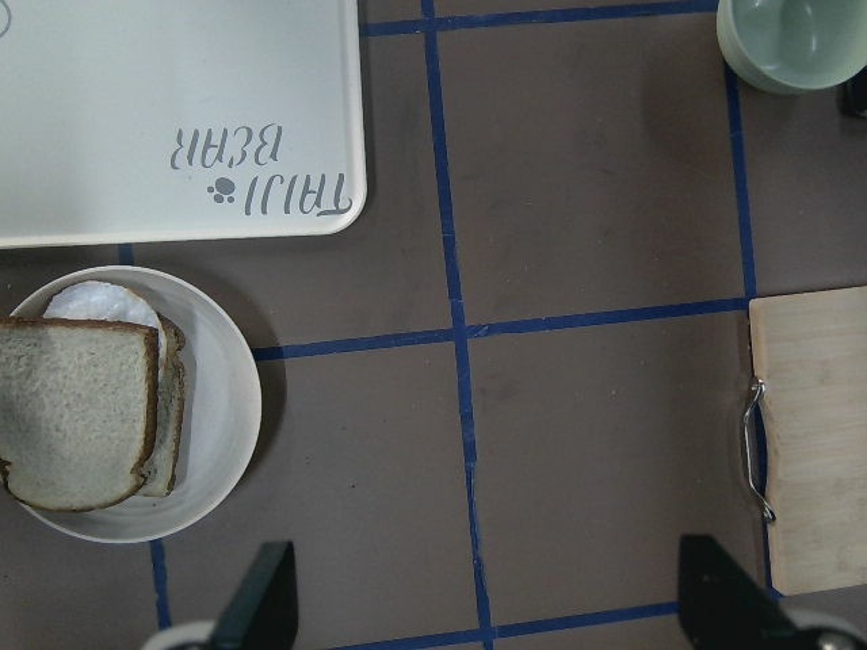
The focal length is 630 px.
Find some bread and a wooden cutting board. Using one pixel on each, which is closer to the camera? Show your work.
Bread: at (76, 378), depth ~ 43.2 cm
Wooden cutting board: at (808, 335), depth ~ 49.5 cm
Depths: 43.2 < 49.5
Answer: bread
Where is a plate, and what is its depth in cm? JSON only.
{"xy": [224, 392], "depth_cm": 47.5}
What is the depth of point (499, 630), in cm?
49.5
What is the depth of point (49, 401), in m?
0.43
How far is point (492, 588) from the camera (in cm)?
49.4
